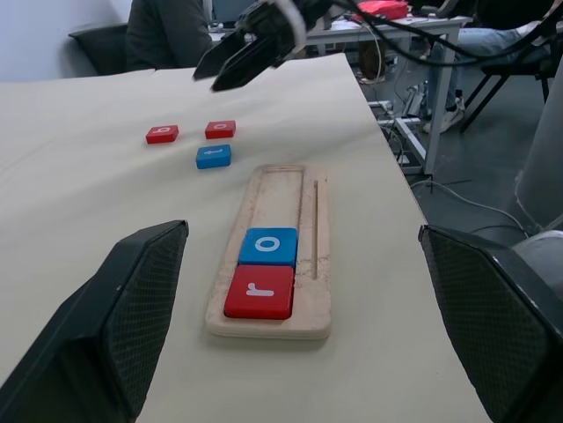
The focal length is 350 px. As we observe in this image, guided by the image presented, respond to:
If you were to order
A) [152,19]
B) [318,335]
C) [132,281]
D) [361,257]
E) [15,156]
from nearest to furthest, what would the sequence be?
[132,281] → [318,335] → [361,257] → [15,156] → [152,19]

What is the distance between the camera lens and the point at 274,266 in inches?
6.93

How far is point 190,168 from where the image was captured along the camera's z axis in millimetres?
303

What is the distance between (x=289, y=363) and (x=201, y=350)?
39 millimetres

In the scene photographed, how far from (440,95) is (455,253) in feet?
5.237

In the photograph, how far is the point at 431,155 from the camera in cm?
158.7

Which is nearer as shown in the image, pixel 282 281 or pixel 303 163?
pixel 282 281

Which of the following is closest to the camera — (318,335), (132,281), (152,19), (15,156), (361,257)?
(132,281)

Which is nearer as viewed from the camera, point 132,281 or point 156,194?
point 132,281

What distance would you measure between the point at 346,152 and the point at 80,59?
107.5 centimetres

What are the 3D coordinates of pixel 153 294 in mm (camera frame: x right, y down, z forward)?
(-28, 17, 74)

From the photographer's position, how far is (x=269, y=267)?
175mm

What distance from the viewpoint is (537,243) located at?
1.144 ft

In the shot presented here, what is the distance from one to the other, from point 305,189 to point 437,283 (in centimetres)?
15.7

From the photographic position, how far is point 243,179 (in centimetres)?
27.7

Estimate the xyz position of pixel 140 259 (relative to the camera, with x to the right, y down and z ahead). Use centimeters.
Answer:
(-2.9, 0.9, 7.0)

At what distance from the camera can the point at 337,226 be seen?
0.705 ft

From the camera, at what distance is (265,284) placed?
166 millimetres

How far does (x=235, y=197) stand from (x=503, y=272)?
203 millimetres

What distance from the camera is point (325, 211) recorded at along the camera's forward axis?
0.219 m

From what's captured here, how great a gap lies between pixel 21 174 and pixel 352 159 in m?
0.307

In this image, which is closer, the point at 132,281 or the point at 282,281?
the point at 132,281

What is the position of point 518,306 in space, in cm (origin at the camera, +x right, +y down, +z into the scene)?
(4.3, 1.7, 6.2)
